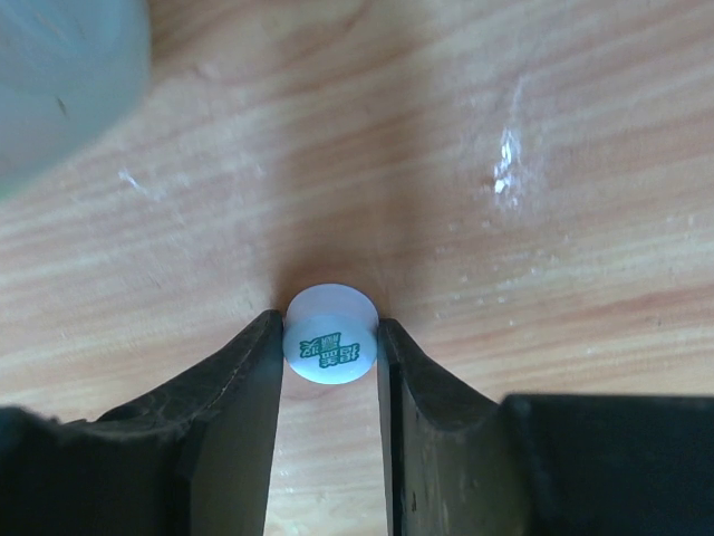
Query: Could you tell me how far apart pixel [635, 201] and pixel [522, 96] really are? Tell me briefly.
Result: The distance of pixel [635, 201] from pixel [522, 96] is about 4.4 cm.
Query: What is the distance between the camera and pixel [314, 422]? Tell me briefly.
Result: Looking through the camera, pixel [314, 422] is about 17.9 cm away.
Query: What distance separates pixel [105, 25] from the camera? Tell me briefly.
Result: Along the camera's viewing axis, pixel [105, 25] is 8.2 cm out.
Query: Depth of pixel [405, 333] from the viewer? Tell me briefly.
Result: Pixel [405, 333] has a depth from the camera of 12.4 cm.
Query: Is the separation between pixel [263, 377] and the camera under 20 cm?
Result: Yes
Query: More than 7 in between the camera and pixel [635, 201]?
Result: No
